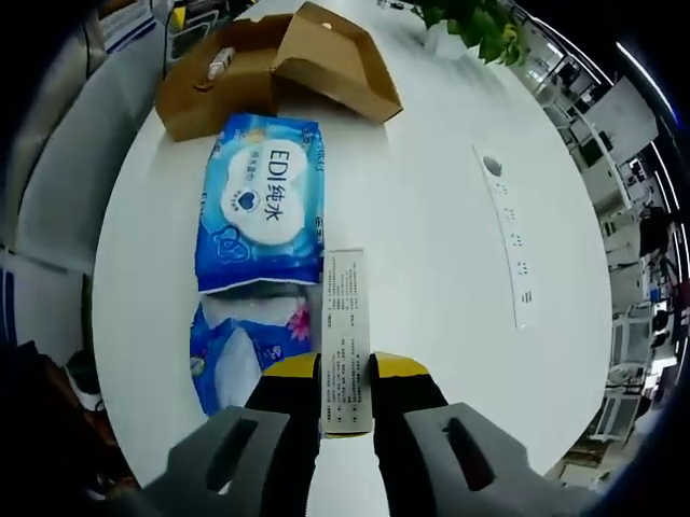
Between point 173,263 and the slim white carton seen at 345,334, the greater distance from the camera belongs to point 173,263.
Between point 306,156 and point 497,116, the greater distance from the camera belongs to point 497,116.
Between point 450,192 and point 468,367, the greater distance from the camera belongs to point 450,192.
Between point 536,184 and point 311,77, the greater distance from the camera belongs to point 536,184.
